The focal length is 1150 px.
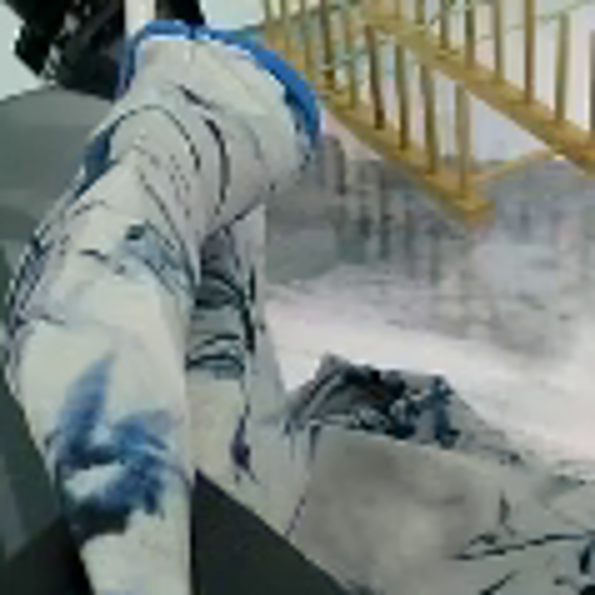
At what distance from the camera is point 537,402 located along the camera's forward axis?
2.171 ft

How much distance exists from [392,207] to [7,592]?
2.442 ft

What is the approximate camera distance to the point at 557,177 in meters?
0.854

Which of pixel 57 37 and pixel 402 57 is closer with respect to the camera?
pixel 57 37

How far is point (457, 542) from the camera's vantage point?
20.50 inches

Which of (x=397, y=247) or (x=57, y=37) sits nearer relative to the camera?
(x=57, y=37)

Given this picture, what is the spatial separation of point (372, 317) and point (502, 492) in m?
0.223

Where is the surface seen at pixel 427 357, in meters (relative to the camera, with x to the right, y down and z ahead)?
(0.077, 0.037, 0.705)

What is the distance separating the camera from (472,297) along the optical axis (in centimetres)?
75.0

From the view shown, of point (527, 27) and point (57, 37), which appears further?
point (527, 27)

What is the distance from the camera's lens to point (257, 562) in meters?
0.123

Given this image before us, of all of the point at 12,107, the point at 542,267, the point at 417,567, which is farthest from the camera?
the point at 12,107

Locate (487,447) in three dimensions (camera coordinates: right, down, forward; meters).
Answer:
(0.093, 0.074, 0.575)

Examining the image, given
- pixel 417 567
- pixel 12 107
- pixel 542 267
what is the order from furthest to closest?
pixel 12 107 → pixel 542 267 → pixel 417 567

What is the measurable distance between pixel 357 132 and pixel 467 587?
1.665 feet

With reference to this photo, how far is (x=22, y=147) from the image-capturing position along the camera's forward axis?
3.241 ft

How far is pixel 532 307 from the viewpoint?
0.735 m

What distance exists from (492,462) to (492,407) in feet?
0.327

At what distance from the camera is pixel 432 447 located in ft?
1.843

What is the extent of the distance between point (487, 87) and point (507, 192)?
11.6 cm

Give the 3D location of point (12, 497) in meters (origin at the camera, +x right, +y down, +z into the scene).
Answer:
(-0.161, 0.113, 0.631)

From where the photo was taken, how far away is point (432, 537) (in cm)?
52.5

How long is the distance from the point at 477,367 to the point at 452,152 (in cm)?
25.3
